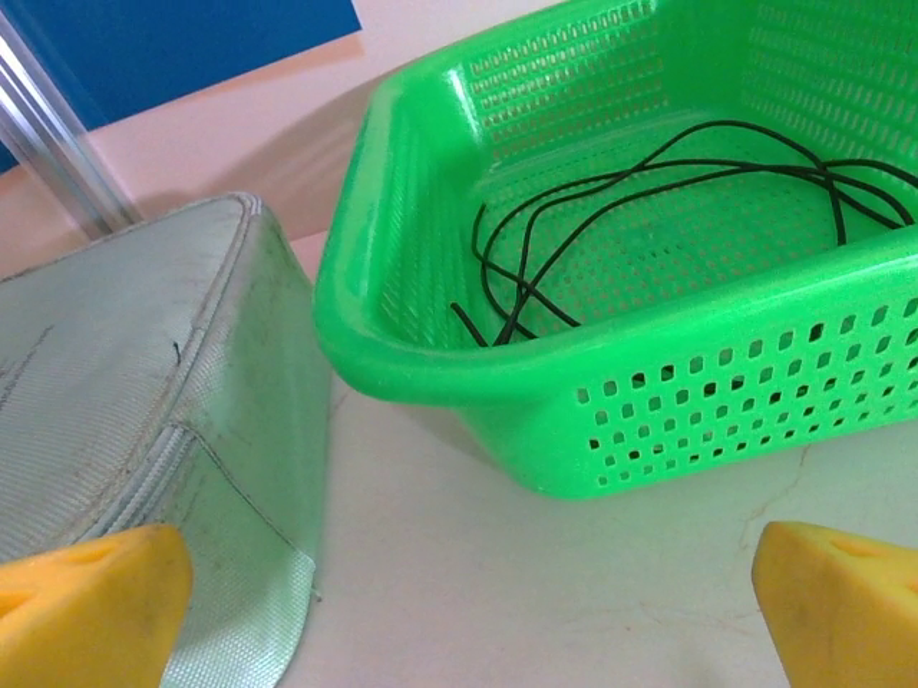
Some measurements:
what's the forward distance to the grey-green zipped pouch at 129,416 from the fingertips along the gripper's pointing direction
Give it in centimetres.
7.1 centimetres
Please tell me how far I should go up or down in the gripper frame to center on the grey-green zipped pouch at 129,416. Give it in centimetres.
down: 2.0 centimetres
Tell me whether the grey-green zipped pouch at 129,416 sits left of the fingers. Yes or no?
yes
